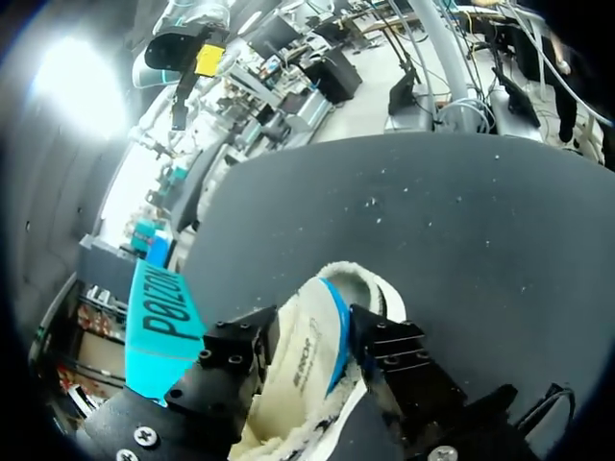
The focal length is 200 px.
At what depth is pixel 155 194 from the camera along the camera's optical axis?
4.38 metres

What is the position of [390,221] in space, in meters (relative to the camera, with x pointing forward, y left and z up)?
(0.176, -0.067, 0.015)

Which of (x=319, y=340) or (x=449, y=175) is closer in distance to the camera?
(x=319, y=340)

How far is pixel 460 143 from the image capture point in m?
0.15

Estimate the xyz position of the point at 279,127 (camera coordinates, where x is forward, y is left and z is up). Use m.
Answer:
(2.077, 0.433, 1.285)

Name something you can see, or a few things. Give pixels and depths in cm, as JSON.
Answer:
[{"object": "blue-edged insole", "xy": [332, 322], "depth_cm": 10.8}, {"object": "shoe", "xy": [307, 361], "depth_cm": 10.9}]

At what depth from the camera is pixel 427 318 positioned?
0.409 ft

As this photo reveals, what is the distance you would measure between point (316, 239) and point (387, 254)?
0.281 ft

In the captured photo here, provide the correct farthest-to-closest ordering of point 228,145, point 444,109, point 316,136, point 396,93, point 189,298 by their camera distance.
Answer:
point 316,136
point 228,145
point 396,93
point 444,109
point 189,298

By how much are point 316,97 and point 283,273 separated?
2.08 metres

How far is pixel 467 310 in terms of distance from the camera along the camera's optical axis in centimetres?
10.7

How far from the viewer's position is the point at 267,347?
92 mm

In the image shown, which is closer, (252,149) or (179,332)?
(179,332)

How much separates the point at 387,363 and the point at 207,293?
394mm

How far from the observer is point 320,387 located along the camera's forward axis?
3.72 inches

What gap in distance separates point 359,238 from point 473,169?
0.428 ft

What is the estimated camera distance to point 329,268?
136 mm

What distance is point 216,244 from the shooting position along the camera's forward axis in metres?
0.41
